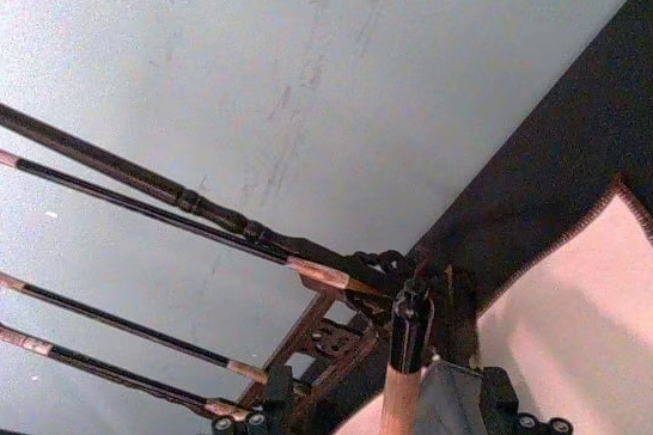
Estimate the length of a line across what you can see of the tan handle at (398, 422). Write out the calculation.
Physical size ≈ 1.3 cm
Endpoints: (380, 420), (412, 424)
Size in pixels = √((412 - 380)² + (424 - 420)²) = 32 px
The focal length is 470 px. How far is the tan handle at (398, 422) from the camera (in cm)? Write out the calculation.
Depth = focal length · physical size / size in pixels = 470 · 1.3 / 32 = 19.1 cm
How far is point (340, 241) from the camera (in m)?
0.51
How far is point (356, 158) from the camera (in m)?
0.43
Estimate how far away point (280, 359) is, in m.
0.37
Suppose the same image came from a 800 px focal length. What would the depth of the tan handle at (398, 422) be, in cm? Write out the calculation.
Depth = focal length · physical size / size in pixels = 800 · 1.3 / 32 = 32.5 cm
